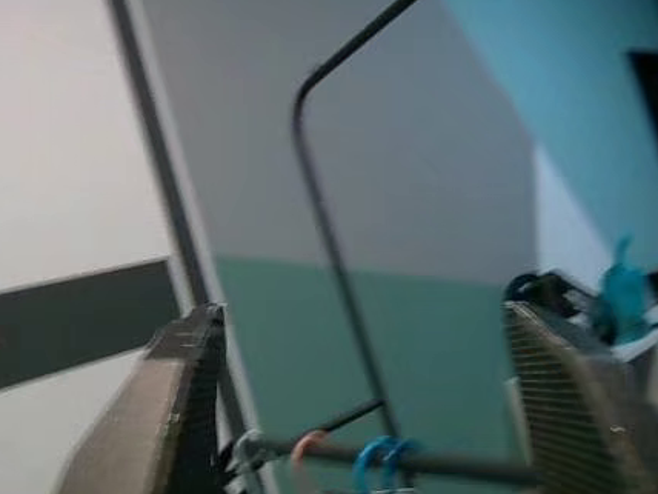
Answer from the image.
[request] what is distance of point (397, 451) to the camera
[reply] 19.0 inches or so.
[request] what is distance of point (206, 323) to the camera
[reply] 3.9 inches or so.
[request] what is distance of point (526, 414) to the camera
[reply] 4.2 inches or so.
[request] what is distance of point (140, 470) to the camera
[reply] 2.8 inches or so.
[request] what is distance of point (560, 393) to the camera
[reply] 3.6 inches or so.
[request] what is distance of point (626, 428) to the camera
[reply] 3.0 inches or so.
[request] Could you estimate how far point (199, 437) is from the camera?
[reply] 3.3 inches or so.
